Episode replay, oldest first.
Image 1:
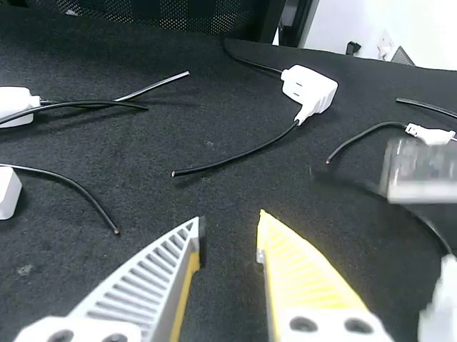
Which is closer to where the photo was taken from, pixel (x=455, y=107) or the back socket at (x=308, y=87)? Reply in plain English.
The back socket at (x=308, y=87) is closest.
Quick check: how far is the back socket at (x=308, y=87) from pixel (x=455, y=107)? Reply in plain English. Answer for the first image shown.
It comes to 183 mm.
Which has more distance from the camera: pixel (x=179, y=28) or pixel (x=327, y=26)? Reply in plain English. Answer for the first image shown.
pixel (x=327, y=26)
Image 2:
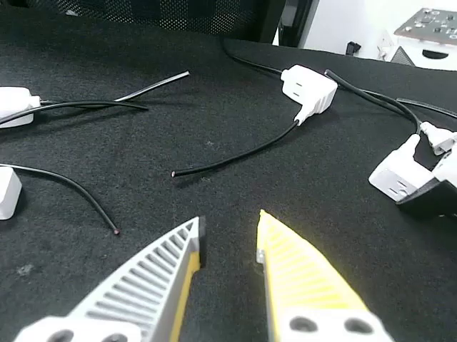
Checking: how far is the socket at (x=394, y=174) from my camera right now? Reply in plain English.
247 mm.
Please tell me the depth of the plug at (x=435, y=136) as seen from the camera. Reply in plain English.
Depth: 296 mm.
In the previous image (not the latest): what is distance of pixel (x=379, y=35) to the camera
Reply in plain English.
Roughly 1447 mm.
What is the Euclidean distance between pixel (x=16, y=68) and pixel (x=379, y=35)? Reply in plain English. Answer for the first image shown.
They're about 1535 mm apart.
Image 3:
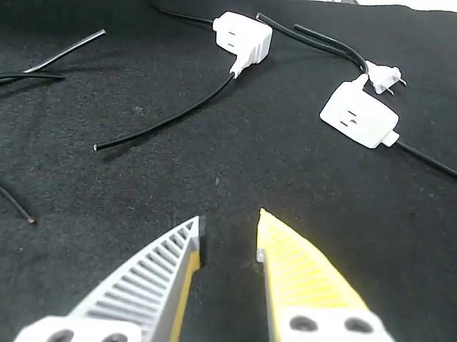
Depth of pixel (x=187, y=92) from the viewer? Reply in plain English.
Maybe 260 mm.
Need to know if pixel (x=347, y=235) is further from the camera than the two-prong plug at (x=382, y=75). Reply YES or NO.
NO
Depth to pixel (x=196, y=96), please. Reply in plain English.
It's about 259 mm away.
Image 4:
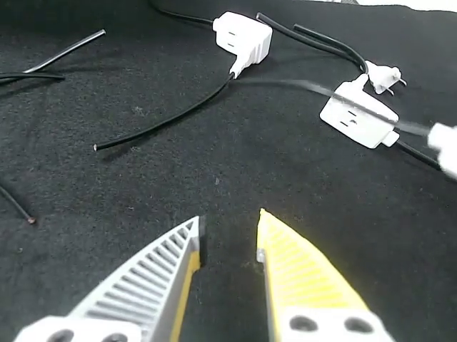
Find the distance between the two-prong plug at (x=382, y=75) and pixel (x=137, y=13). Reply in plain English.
About 237 mm, straight-line.
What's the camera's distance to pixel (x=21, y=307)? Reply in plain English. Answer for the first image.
About 169 mm.
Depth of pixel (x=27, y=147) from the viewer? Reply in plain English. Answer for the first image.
I'd say 241 mm.
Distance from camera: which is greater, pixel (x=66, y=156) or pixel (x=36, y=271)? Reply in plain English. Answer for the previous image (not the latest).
Probably pixel (x=66, y=156).
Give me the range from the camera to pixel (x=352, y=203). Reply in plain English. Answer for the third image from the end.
It's about 245 mm away.
